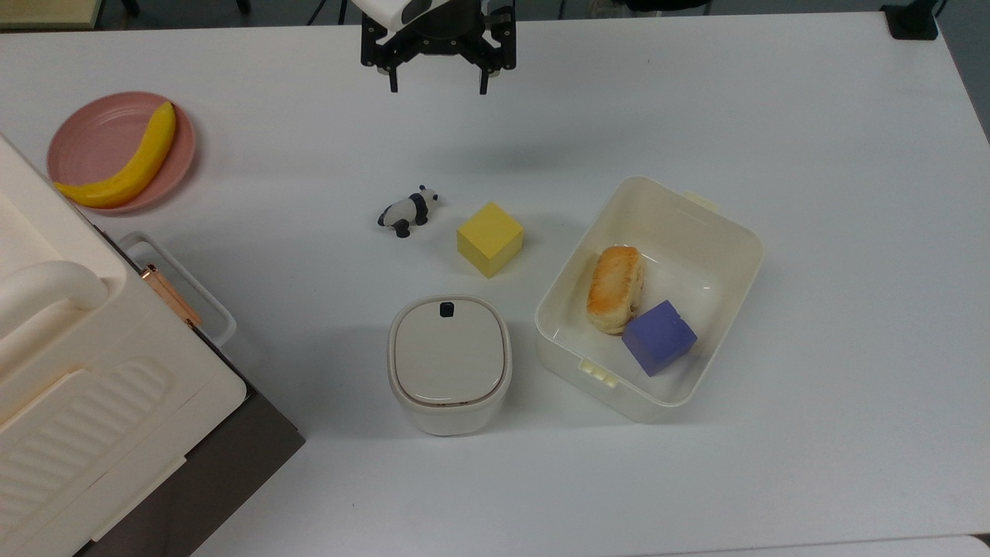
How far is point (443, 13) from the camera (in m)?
0.574
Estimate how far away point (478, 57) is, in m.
0.658
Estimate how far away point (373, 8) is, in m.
0.517
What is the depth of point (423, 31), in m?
0.597
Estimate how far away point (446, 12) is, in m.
0.575
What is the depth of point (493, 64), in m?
0.681
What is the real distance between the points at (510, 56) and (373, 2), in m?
0.185
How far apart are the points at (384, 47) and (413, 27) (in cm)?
8.4
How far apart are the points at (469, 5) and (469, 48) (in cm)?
6.7
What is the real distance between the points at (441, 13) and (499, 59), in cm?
11.5
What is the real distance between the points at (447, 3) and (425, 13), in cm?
2.2
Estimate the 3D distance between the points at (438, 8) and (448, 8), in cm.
0.9
